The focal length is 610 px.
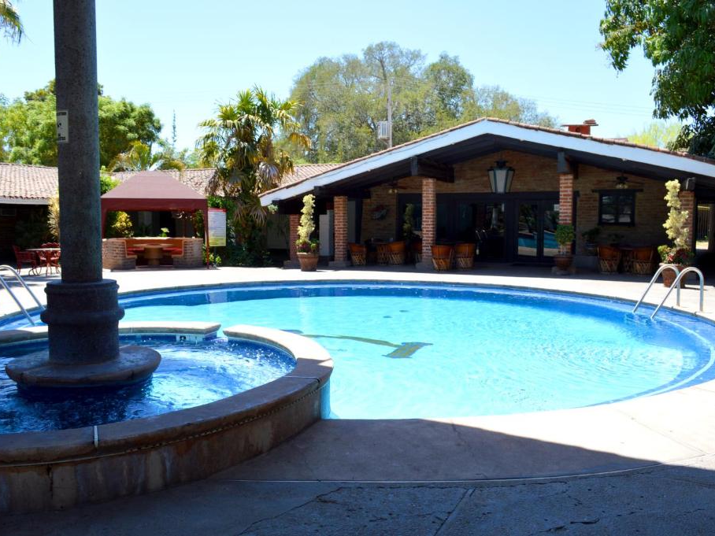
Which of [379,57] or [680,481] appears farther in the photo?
[379,57]

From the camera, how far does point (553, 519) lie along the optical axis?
2.74 metres

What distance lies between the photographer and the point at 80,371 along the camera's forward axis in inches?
180

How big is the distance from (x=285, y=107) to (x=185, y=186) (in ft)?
13.4

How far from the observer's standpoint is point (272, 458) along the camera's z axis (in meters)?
3.52

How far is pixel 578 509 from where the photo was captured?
283 cm

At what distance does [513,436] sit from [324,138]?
4103 cm

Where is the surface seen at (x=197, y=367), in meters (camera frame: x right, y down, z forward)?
(-1.56, 0.97, 5.94)

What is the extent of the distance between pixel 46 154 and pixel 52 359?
33832mm

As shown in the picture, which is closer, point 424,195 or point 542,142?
point 542,142

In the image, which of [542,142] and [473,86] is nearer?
[542,142]

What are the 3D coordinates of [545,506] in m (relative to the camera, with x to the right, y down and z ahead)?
(0.88, 1.12, 2.87)

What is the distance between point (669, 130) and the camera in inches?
1696

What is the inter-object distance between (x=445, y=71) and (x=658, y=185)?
32.7 metres

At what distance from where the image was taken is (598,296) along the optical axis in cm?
1143

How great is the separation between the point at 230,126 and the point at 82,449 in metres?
17.0

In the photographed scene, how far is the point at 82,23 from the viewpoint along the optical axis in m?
4.58

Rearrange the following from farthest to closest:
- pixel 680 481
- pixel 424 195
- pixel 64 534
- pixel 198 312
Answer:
pixel 424 195
pixel 198 312
pixel 680 481
pixel 64 534

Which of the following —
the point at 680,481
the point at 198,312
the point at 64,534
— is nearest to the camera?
the point at 64,534

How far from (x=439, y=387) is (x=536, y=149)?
10.4 meters

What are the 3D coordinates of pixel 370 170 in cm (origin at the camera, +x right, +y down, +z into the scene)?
(35, -265, 1655)

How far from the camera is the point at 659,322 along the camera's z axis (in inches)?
364

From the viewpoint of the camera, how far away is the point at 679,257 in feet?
40.5
